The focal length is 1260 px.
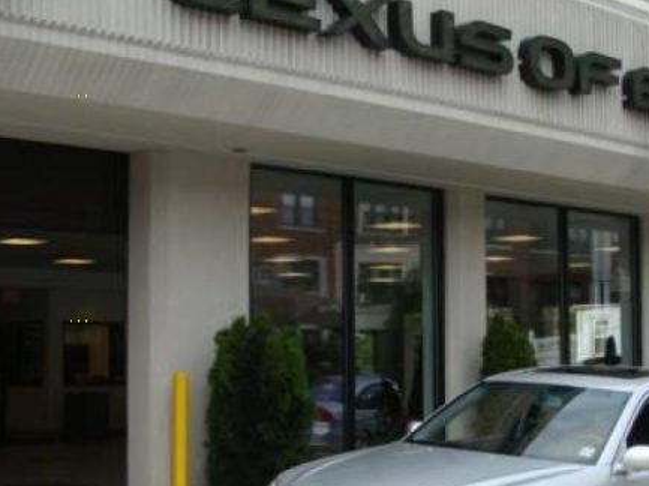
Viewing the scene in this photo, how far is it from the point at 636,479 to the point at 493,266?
672cm

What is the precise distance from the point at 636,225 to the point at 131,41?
928 cm

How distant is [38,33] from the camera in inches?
326

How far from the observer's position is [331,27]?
9.99 m

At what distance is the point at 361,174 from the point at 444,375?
2457 millimetres

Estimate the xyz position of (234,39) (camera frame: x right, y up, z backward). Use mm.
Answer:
(-666, 1507, -9368)

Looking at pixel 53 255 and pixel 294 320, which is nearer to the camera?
pixel 294 320

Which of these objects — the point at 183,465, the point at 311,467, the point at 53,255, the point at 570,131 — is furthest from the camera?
the point at 53,255

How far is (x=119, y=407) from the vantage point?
74.7 feet

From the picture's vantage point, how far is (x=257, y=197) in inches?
460

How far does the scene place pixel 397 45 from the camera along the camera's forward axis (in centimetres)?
1052

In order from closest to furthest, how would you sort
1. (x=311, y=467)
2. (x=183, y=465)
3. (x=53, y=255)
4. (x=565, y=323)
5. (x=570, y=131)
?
(x=311, y=467) → (x=183, y=465) → (x=570, y=131) → (x=565, y=323) → (x=53, y=255)

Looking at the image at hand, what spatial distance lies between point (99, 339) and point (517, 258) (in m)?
11.2

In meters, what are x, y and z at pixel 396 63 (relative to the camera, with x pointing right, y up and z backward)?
(0.60, 1.50, -10.55)

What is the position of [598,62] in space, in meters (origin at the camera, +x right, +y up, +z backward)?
(2.76, 1.82, -12.57)

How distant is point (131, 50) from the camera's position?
8759 millimetres

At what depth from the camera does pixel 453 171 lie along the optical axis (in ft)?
41.0

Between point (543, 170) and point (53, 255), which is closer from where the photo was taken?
point (543, 170)

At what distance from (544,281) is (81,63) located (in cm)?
772

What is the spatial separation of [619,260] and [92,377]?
10967mm

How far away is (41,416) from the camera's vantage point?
892 inches

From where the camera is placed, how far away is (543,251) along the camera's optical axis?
1484 centimetres
